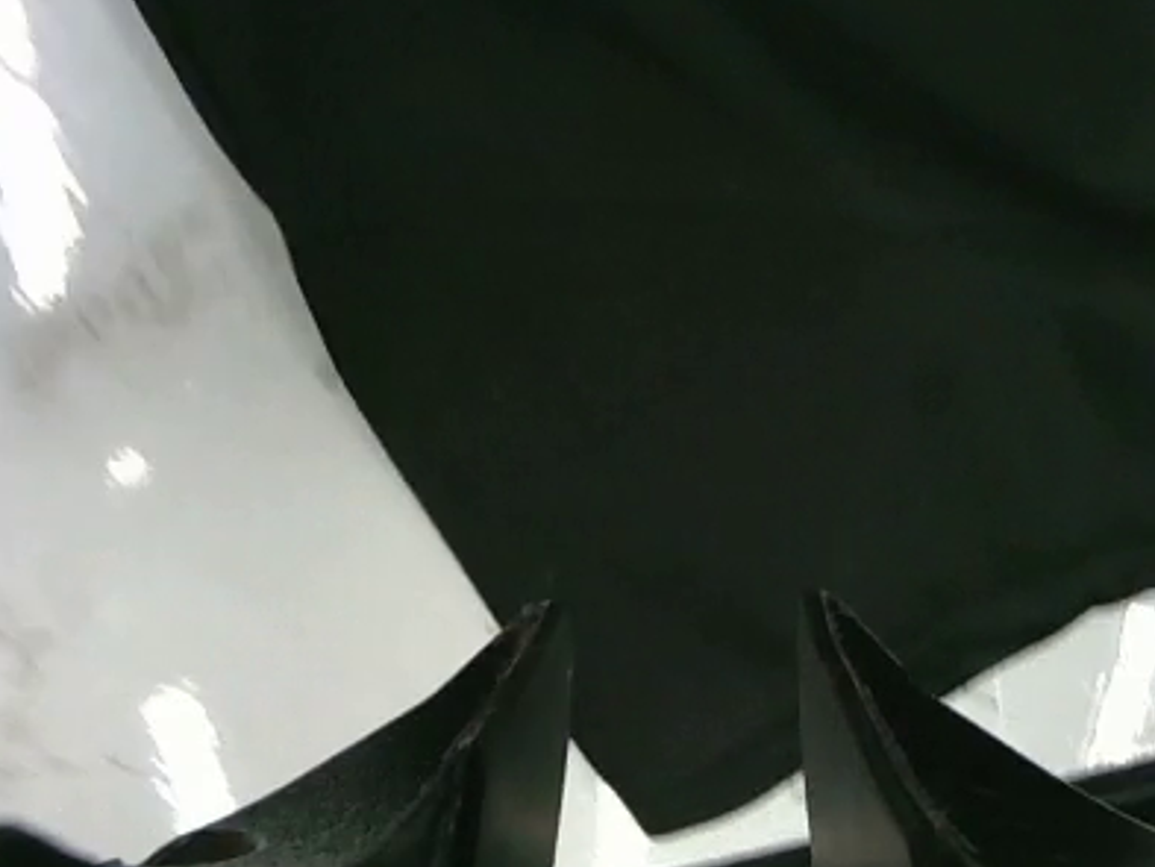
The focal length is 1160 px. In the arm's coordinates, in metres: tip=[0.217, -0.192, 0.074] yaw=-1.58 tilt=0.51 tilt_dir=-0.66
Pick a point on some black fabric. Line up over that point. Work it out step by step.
Black fabric: at (753, 160)
Where the gripper would land: (562, 429)
Gap right in the picture ≈ 0.035 m
Gap up in the picture ≈ 0.045 m
Picture right, in the arm's axes = (cos(yaw), sin(yaw)) = (cos(-1.58), sin(-1.58)) = (-0.009, -1.000)
Picture up, in the arm's axes = (-sin(yaw), cos(yaw)) = (1.000, -0.009)
Move = gap right × picture right + gap up × picture up = 0.035 × (-0.009, -1.000) + 0.045 × (1.000, -0.009) = (0.045, -0.035) m
Target = tip + move = (0.217, -0.192) + (0.045, -0.035) = (0.262, -0.227) m
Length of the move = √(0.045² + (-0.035)²) = 0.057 m
Lined up before the move (within 0.02 m)? 0.057 ≥ 0.02, so no
